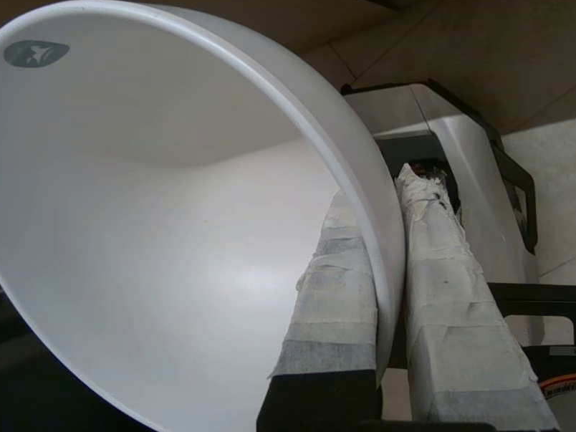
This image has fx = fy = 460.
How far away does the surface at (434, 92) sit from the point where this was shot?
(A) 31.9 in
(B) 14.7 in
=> (A) 31.9 in
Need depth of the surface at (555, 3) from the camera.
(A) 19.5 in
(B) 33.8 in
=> (B) 33.8 in
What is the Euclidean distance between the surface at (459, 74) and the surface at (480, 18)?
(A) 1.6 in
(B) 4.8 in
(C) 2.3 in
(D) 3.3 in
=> (B) 4.8 in
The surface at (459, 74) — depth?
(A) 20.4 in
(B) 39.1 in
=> (B) 39.1 in
